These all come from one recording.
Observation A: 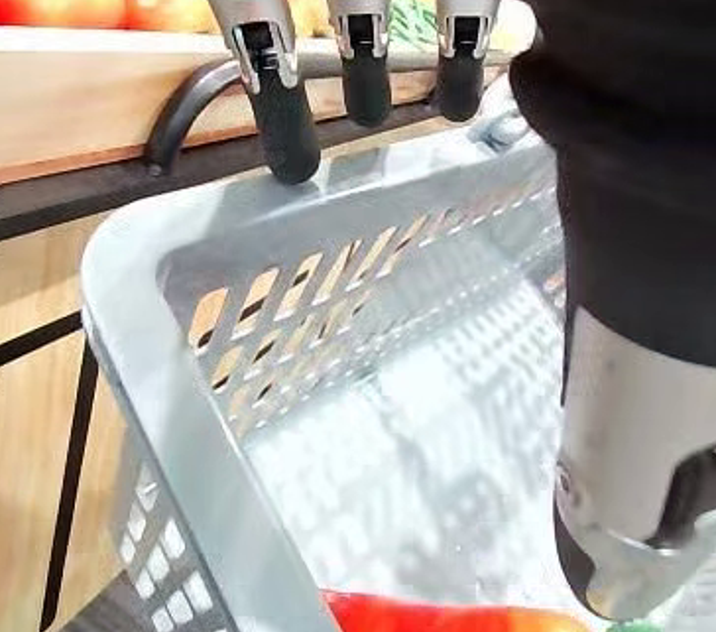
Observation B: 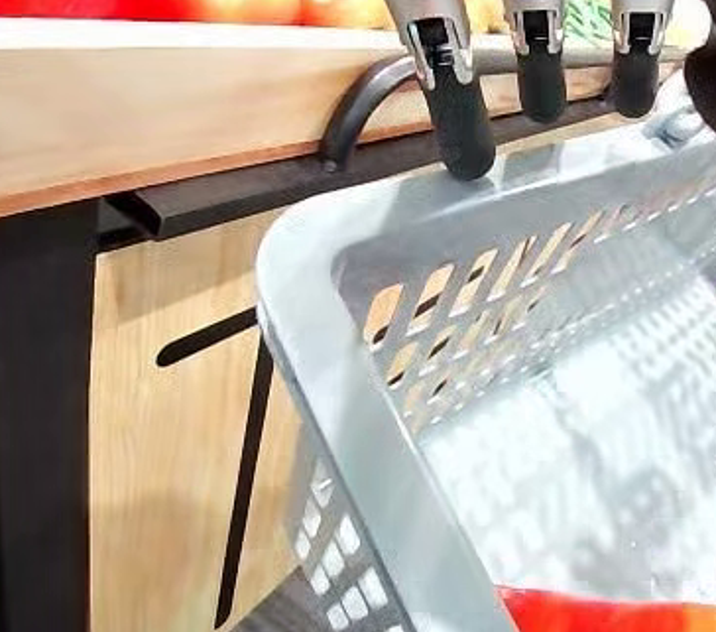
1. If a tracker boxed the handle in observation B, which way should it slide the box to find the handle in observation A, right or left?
left
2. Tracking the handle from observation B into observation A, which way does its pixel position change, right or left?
left
